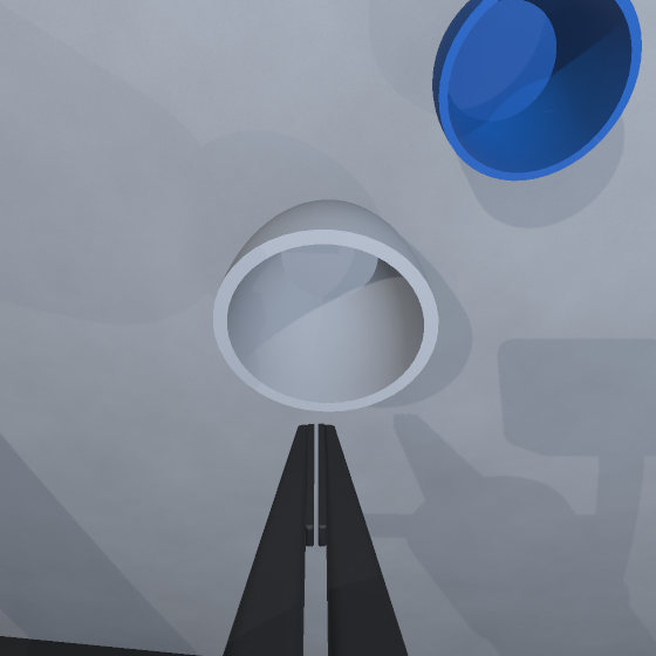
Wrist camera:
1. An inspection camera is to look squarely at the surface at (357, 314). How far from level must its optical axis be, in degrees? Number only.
21
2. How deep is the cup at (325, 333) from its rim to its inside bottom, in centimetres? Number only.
5.1
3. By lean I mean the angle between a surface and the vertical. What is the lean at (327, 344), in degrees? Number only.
15
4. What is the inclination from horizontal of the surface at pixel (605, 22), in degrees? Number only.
86
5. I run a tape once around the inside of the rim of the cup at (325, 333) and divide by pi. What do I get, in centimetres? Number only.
6.3
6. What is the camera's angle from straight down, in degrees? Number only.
36
